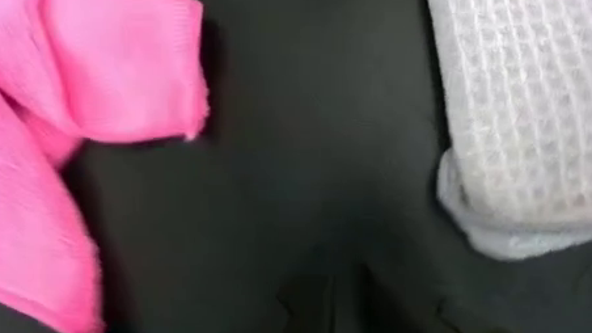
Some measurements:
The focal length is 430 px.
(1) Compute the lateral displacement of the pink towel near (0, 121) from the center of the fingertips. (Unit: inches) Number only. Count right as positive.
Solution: -5
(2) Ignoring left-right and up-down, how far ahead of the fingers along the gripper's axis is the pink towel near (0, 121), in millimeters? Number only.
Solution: 79
